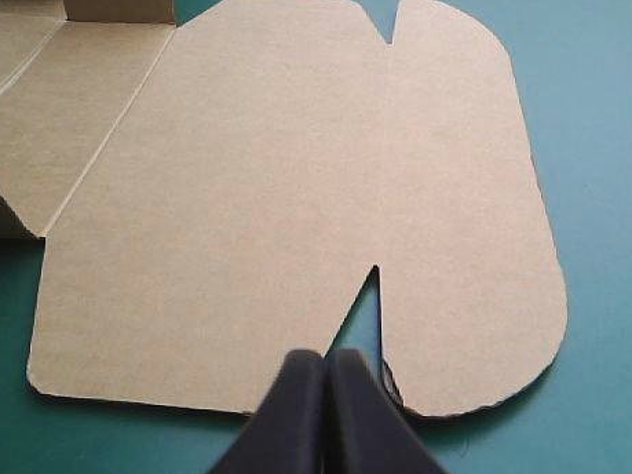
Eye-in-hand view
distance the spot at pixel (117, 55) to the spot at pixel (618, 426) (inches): 16.9
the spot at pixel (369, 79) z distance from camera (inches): 20.8
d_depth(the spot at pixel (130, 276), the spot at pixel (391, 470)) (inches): 10.9
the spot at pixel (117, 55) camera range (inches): 20.9
